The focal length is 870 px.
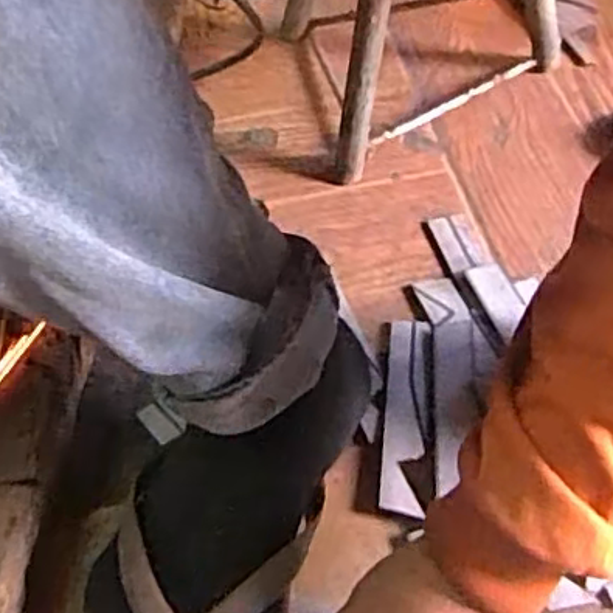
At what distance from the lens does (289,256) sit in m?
0.387

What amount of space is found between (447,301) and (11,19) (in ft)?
1.206

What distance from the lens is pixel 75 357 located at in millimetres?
494

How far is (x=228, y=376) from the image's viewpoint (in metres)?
0.347

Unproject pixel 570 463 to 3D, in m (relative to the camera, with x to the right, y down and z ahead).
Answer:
(0.092, 0.055, 0.299)

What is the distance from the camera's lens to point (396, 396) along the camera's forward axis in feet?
1.622

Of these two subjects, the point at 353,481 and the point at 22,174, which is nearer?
the point at 22,174

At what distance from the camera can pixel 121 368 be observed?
0.533 meters

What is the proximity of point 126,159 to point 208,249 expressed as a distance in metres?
0.066

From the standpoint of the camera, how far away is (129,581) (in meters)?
0.389

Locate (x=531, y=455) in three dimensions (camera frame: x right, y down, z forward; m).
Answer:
(0.081, 0.054, 0.307)

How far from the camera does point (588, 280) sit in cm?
29.6

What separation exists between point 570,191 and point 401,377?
0.659ft

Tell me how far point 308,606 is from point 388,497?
7.2 cm

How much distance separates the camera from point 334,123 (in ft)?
2.147

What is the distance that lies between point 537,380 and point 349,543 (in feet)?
0.565

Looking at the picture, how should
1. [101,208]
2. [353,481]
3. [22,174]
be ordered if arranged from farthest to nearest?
[353,481]
[101,208]
[22,174]

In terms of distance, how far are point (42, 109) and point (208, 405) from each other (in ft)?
0.493

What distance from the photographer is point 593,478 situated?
0.978ft

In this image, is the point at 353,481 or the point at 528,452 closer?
the point at 528,452

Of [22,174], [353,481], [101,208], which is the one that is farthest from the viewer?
[353,481]

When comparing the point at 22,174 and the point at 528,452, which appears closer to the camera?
the point at 22,174

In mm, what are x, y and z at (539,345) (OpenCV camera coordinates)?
(85, 15, 317)
